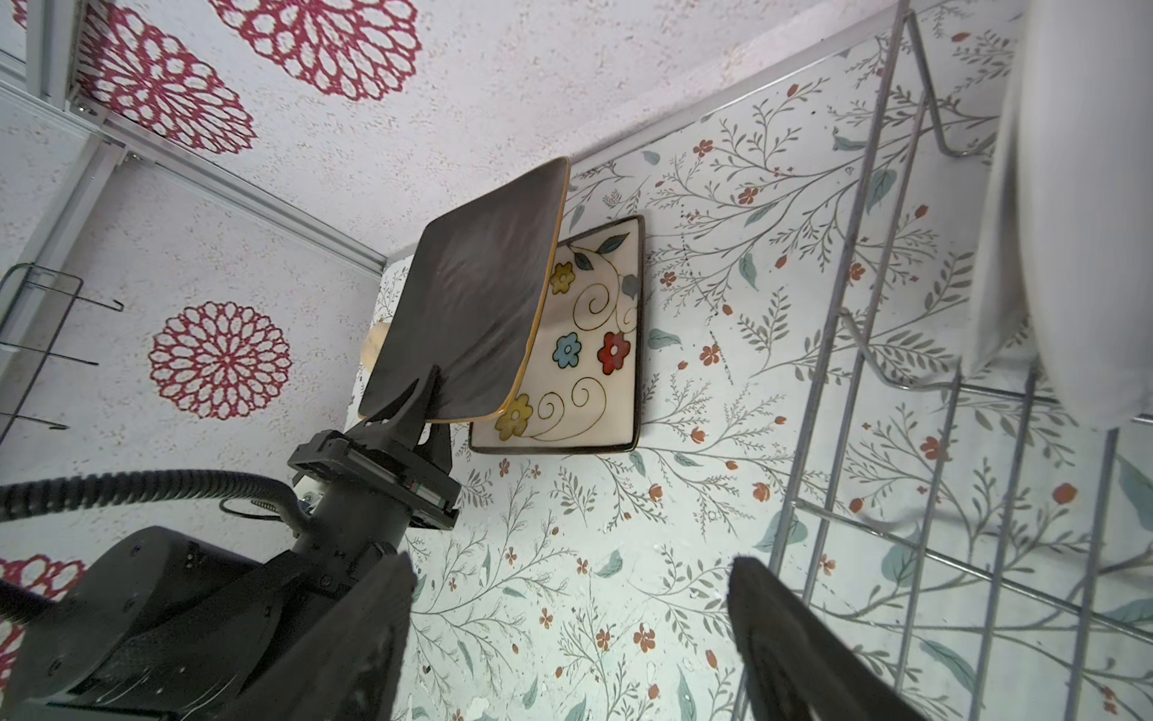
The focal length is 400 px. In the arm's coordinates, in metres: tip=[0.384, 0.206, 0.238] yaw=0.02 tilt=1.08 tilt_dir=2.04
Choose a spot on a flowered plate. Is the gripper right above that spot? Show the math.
Flowered plate: pixel (574, 409)
Where the gripper would land: (788, 566)
Error right in the image ~ -0.154 m
Error up in the image ~ 0.123 m
Image right, in the arm's axes = (cos(yaw), sin(yaw)) = (cos(0.02), sin(0.02)) = (1.000, 0.020)
Image up, in the arm's axes = (-sin(yaw), cos(yaw)) = (-0.020, 1.000)
Move = error right * image right + error up * image up = -0.154 * (1.000, 0.020) + 0.123 * (-0.020, 1.000) = (-0.156, 0.120) m
Goal = tip + move = (0.384, 0.206) + (-0.156, 0.120) = (0.228, 0.326) m
Length of the move = sqrt((-0.156)**2 + 0.120**2) = 0.197 m
Lined up (within 0.02 m)? 0.197 >= 0.02, so no
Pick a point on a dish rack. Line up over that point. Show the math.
Dish rack: pixel (1015, 587)
Where the gripper would land: (788, 566)
Error right in the image ~ 0.095 m
Error up in the image ~ -0.007 m
Image right, in the arm's axes = (cos(yaw), sin(yaw)) = (cos(0.02), sin(0.02)) = (1.000, 0.020)
Image up, in the arm's axes = (-sin(yaw), cos(yaw)) = (-0.020, 1.000)
Move = error right * image right + error up * image up = 0.095 * (1.000, 0.020) + (-0.007) * (-0.020, 1.000) = (0.095, -0.005) m
Goal = tip + move = (0.384, 0.206) + (0.095, -0.005) = (0.479, 0.201) m
Length of the move = sqrt(0.095**2 + (-0.005)**2) = 0.095 m
Lined up already (within 0.02 m)? 0.095 >= 0.02, so no
